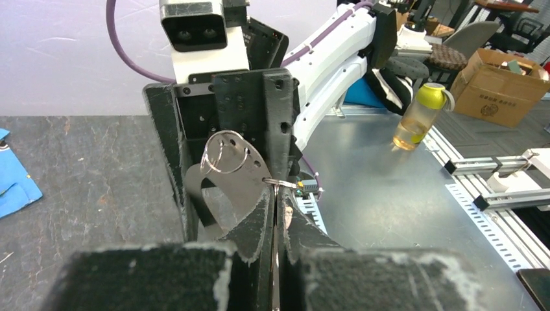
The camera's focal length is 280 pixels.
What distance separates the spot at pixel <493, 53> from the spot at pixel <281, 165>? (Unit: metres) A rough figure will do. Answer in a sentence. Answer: The spot at pixel <281, 165> lies at a distance from the spot at pixel <493, 53> of about 3.02 metres.
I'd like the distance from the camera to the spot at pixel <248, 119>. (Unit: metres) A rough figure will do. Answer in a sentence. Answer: The range from the camera to the spot at pixel <248, 119> is 0.22 metres.
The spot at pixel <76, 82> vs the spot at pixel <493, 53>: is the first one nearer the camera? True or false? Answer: True.
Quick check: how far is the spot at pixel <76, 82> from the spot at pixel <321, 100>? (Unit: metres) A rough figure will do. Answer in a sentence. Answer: The segment joining the spot at pixel <76, 82> and the spot at pixel <321, 100> has a length of 0.57 metres.
